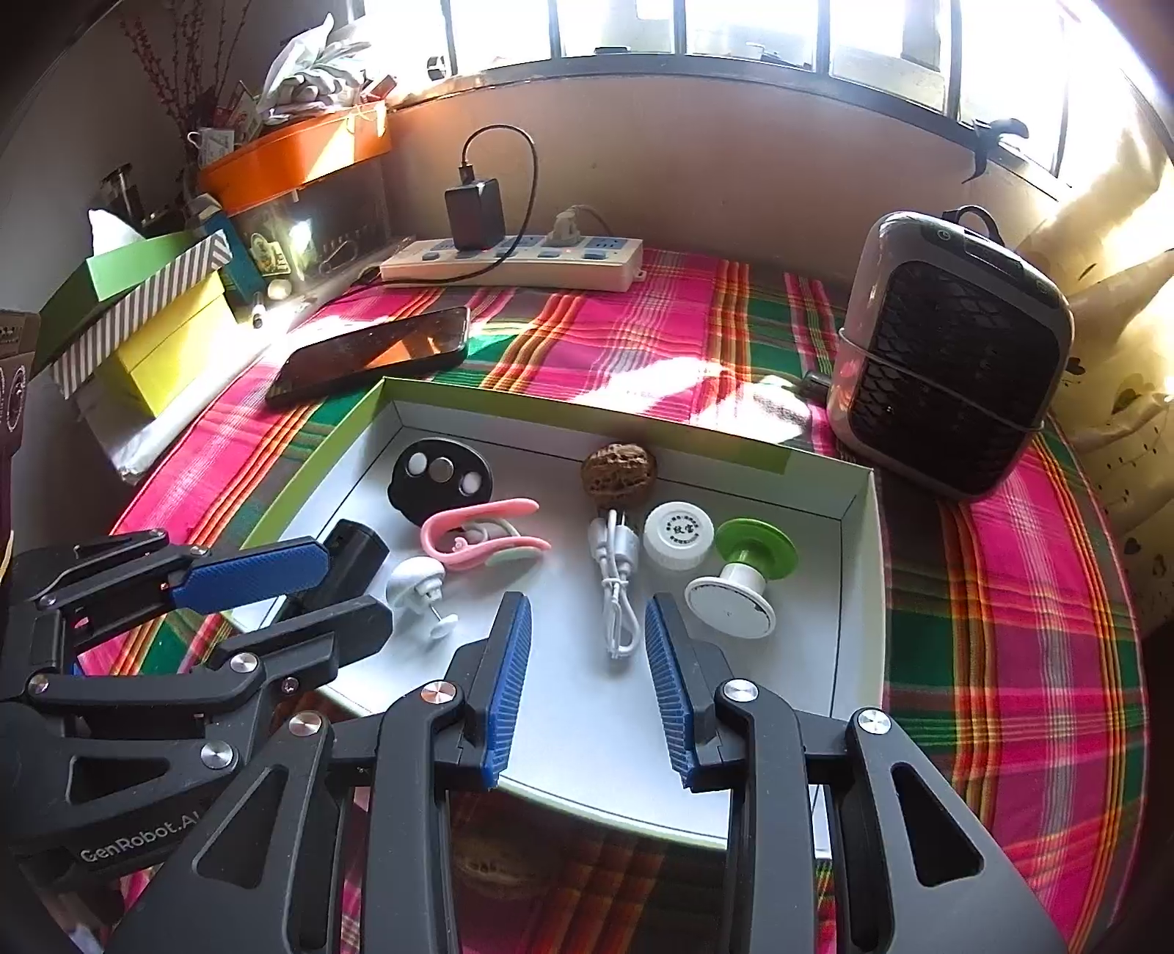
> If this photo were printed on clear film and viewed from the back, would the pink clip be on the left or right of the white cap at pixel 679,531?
right
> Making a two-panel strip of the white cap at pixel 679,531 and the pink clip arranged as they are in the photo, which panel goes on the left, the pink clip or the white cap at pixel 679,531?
the pink clip
